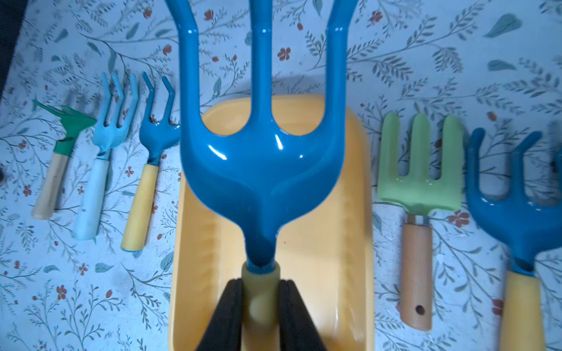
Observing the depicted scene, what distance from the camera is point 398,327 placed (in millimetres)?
222

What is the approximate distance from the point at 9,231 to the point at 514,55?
27.39 inches

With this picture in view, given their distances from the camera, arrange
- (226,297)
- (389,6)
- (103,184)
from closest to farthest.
(226,297)
(389,6)
(103,184)

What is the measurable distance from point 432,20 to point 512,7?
0.230ft

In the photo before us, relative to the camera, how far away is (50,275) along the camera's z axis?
290 mm

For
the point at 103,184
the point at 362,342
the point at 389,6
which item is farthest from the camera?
the point at 103,184

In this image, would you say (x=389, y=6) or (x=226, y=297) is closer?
(x=226, y=297)

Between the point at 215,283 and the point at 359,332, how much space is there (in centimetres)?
15.2

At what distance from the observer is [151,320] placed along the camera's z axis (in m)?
0.260

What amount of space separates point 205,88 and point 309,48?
14.3 cm

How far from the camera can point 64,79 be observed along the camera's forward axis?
327 millimetres

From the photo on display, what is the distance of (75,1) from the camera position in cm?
34.2

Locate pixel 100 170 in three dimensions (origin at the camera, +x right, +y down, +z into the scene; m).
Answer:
(-0.252, -0.007, 0.281)

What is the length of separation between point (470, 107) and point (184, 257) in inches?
12.39

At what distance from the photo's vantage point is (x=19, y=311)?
292 mm

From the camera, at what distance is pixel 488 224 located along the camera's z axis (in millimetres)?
209

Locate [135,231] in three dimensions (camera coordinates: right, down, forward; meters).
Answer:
(-0.183, 0.065, 0.258)

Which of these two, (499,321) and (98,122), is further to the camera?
(98,122)

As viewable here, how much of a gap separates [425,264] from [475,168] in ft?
0.330

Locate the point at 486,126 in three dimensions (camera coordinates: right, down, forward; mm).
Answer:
(201, -45, 228)

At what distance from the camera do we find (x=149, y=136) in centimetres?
28.2

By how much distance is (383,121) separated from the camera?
242 millimetres

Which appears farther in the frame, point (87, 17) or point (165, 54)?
point (87, 17)
